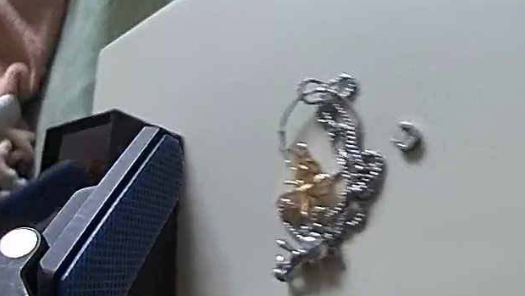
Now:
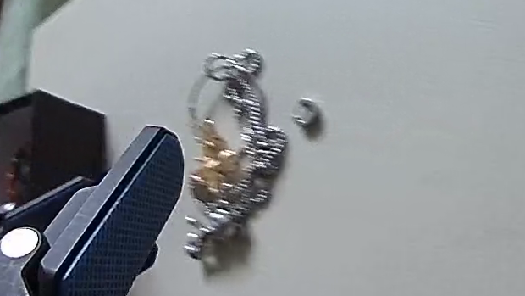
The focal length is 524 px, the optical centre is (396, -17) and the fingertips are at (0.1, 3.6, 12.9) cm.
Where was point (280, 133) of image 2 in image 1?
[378, 156]
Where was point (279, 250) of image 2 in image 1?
[372, 272]
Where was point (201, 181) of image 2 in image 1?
[291, 204]
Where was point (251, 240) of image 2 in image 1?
[344, 263]
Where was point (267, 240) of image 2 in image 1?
[360, 262]
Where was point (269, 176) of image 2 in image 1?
[365, 200]
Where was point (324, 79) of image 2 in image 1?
[425, 103]
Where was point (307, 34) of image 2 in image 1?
[406, 59]
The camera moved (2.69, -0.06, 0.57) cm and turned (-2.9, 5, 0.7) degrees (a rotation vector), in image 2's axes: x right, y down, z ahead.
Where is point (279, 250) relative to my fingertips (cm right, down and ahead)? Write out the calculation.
Same point in image 1: (372, 272)
Lens distortion: too large to triangulate
Depth by eye ≈ 21.6 cm
Right of the camera ≈ -5.4 cm
Down from the camera ≈ 12.4 cm
From the fingertips = (right, down, depth) − fingertips = (-5.4, 12.4, 21.6) − (0.1, 3.6, 12.9) = (-5.5, 8.8, 8.7) cm
If I closed now, would that point be between the fingertips? no
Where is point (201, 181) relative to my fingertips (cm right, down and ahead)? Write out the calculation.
Same point in image 1: (291, 204)
Lens distortion: too large to triangulate
Depth by eye ≈ 25.2 cm
Right of the camera ≈ -10.5 cm
Down from the camera ≈ 10.6 cm
From the fingertips = (right, down, depth) − fingertips = (-10.5, 10.6, 25.2) − (0.1, 3.6, 12.9) = (-10.6, 7.0, 12.3) cm
If I closed now, would that point be between the fingertips? no
